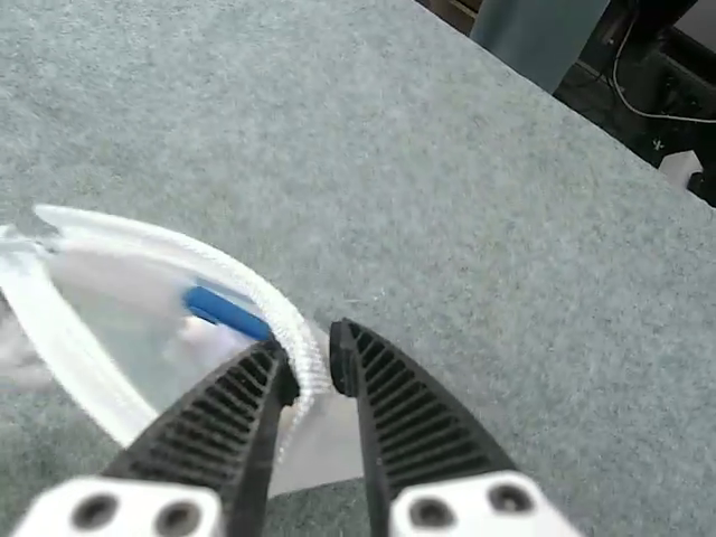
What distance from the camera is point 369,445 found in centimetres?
9.5

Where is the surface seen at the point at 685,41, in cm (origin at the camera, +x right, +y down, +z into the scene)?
(99.7, -66.0, 151.4)

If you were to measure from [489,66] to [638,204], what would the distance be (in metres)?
0.174

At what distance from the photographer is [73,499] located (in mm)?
73

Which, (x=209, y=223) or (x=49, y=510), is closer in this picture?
(x=49, y=510)

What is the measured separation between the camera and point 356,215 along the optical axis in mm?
384

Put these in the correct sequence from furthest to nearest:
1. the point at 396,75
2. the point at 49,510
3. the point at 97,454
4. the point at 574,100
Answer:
the point at 574,100
the point at 396,75
the point at 97,454
the point at 49,510

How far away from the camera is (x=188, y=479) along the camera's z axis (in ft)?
0.279

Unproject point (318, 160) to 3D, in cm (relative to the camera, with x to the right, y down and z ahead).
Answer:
(-2.6, -8.0, 39.5)

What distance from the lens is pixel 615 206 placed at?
423 millimetres

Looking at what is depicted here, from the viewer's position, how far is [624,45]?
1553 millimetres

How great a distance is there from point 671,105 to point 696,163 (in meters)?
0.271

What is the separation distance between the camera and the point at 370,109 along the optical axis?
0.420 meters

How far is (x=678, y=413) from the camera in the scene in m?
0.367

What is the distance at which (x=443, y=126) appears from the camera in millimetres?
425

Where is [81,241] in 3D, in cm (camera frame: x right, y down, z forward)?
(-8.3, -0.7, 15.8)

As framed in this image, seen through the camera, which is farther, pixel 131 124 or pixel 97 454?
pixel 131 124

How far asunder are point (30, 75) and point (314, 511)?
37.3 centimetres

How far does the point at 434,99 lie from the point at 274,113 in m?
0.137

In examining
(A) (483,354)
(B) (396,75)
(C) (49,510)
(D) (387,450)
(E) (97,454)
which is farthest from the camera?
(B) (396,75)

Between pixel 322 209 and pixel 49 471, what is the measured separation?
0.783ft

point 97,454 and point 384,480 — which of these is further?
point 97,454

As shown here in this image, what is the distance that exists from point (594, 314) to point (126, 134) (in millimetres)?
375
